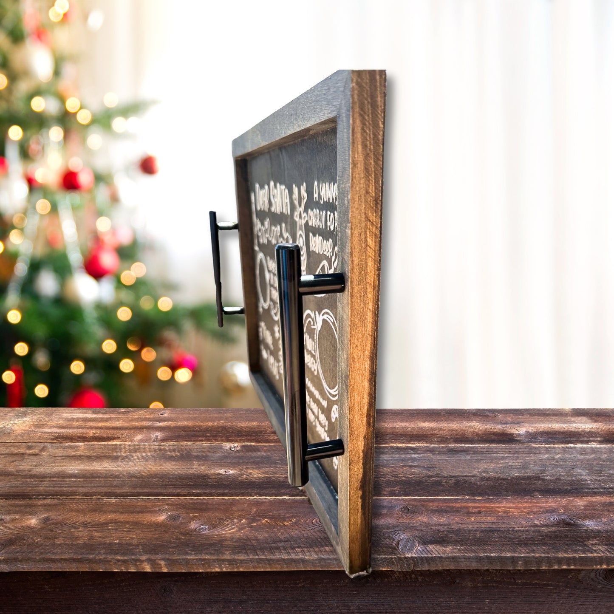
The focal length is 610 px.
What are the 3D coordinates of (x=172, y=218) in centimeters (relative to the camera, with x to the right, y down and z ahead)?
(-54, -35, 244)

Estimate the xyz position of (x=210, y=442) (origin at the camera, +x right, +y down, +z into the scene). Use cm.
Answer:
(-12, 16, 74)

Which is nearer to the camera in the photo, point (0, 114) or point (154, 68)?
point (0, 114)

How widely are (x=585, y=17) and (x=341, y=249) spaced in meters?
2.30

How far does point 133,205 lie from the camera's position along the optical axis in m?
2.29

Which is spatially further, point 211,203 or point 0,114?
point 211,203

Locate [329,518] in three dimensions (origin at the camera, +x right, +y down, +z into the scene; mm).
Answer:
(19, 181, 523)

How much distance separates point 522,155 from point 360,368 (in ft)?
7.03

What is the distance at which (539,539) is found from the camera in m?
0.52

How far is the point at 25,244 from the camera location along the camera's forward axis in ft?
6.30

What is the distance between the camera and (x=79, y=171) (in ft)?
6.00

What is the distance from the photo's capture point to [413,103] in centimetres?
233

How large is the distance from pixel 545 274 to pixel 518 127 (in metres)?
0.57

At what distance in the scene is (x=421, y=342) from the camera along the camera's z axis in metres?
2.44

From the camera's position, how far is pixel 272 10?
2316mm

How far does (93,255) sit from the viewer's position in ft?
5.87

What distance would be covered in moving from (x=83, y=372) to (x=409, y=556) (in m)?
1.73

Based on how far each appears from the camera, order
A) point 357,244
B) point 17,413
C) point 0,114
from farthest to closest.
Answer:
point 0,114
point 17,413
point 357,244

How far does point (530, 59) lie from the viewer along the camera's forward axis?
2264 millimetres

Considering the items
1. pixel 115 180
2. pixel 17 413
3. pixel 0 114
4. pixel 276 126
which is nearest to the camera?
pixel 276 126

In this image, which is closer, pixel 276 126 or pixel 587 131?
pixel 276 126

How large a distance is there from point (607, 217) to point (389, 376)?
40.6 inches

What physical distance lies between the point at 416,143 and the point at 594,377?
1139 millimetres
